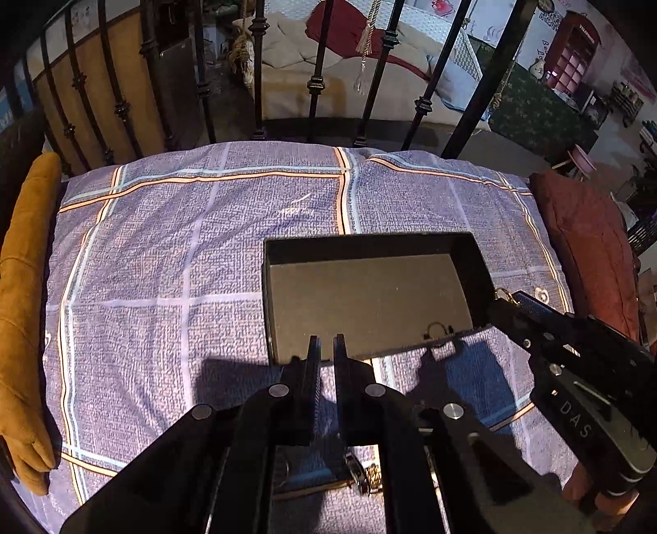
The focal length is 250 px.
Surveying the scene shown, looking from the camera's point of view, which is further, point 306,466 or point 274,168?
point 274,168

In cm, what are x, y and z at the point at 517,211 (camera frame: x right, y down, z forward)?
(29.9, -10.2, 30.6)

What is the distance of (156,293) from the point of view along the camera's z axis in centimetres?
18.6

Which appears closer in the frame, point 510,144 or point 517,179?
point 517,179

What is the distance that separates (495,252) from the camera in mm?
271

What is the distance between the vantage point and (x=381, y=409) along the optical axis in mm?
67

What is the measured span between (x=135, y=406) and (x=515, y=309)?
11.17 inches

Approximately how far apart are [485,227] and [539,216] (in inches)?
6.86

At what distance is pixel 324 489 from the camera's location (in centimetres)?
14.3

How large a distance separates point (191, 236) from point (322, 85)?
15.00 inches

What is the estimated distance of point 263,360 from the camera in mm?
185

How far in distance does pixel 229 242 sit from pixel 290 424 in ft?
0.618

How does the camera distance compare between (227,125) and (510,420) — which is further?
(227,125)

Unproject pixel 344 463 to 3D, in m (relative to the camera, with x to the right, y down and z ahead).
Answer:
(0.013, 0.145, 0.156)

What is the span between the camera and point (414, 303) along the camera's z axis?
22.5 centimetres

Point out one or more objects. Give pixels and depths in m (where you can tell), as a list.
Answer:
- mustard cushion (25,329)
- ring (504,291)
- red cushion (587,255)
- black iron railing (316,82): 0.374 m
- watch (357,473): 0.140 m
- purple checked cloth (164,267): 0.198 m

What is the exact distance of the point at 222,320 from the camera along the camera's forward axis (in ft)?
0.623

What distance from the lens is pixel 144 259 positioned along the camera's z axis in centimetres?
19.7
